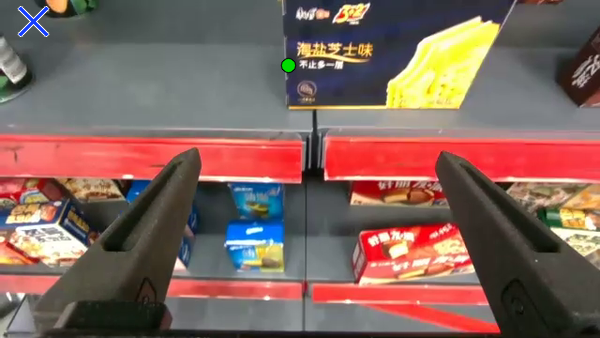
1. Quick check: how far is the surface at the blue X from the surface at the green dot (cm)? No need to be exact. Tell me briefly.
Straight line: 38cm.
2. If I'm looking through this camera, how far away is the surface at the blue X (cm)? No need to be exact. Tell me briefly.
Close to 39cm.
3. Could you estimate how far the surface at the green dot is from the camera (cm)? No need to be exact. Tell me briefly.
Somewhere near 24cm.
